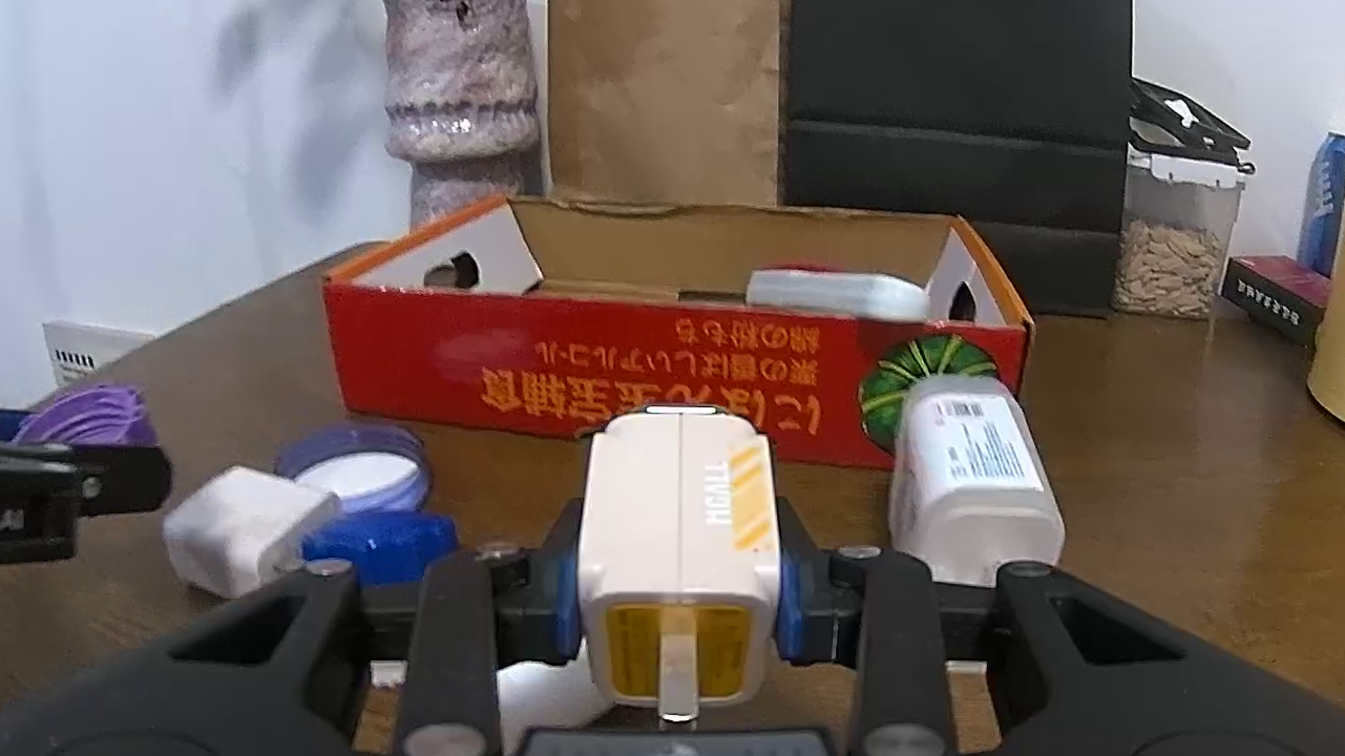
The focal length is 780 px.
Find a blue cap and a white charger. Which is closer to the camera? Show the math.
Blue cap: pixel (387, 547), depth ≈ 22.0 cm
White charger: pixel (678, 547), depth ≈ 11.2 cm
Comparison: 11.2 < 22.0
Closer: white charger
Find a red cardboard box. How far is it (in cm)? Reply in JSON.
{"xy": [516, 315], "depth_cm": 33.2}
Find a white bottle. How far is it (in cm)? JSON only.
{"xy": [970, 509], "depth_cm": 19.1}
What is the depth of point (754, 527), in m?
0.116
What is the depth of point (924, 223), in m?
0.499
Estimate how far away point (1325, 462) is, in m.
0.302
